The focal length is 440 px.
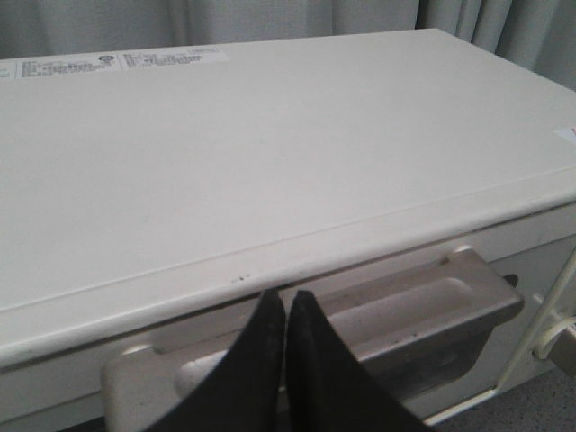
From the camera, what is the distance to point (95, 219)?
0.484 feet

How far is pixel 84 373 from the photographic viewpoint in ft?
0.403

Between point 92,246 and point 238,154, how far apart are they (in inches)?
2.85

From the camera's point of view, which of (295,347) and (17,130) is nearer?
(295,347)

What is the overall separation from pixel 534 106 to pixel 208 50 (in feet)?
0.648

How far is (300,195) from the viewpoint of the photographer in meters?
0.166

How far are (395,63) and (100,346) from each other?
0.249m

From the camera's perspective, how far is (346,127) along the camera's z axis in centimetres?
21.5

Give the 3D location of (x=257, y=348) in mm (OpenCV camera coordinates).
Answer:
(-6, 28, 82)

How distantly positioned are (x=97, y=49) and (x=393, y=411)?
344 mm

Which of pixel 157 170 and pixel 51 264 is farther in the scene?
pixel 157 170

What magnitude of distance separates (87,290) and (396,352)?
9.1cm

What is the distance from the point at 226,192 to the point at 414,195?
7.2cm

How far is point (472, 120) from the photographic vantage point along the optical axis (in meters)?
0.226

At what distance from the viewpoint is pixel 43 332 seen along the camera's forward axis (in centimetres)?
11.1

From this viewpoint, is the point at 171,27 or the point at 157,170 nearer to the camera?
the point at 157,170

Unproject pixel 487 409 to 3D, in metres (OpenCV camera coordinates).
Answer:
(0.142, 0.153, 0.318)

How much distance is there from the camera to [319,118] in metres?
0.222

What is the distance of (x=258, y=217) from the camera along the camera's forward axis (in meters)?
0.153

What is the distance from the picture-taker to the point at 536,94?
0.258m

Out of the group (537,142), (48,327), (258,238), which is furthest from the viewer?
(537,142)

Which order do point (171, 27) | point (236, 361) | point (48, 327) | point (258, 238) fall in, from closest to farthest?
point (236, 361) < point (48, 327) < point (258, 238) < point (171, 27)

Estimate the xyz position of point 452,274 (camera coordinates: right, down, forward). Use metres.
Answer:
(0.058, 0.028, 0.157)
